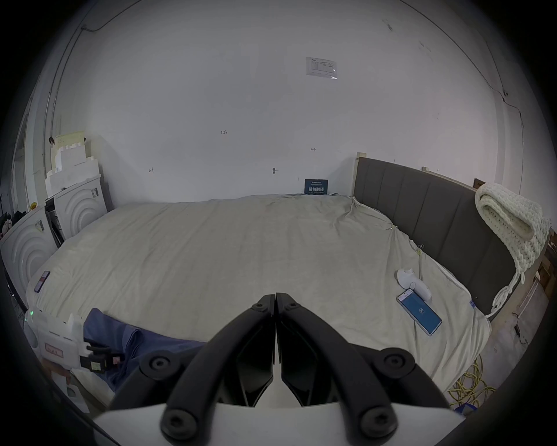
The spot at (275,135) is how far from the spot at (258,80)? (in metres)
about 0.422 m
What's the distance to the spot at (278,199) from the camera position? (in metres)
about 1.046 m
What's the z-distance of the spot at (286,311) from the camera? (in metres)
about 0.079 m
Tell me the distance from the camera to the spot at (258,80). (in metres)
about 0.825 m
dist the spot at (234,193) to the spot at (195,261)? (in metres)
about 0.753 m
Tell me how much more distant the spot at (255,165) is than the spot at (195,261). (in metres)
about 0.599 m
Distance of the spot at (275,135) from the lens? (in metres)
about 1.012 m
is the camera less than 0.9 m away from the spot at (234,193)
(yes/no)
no
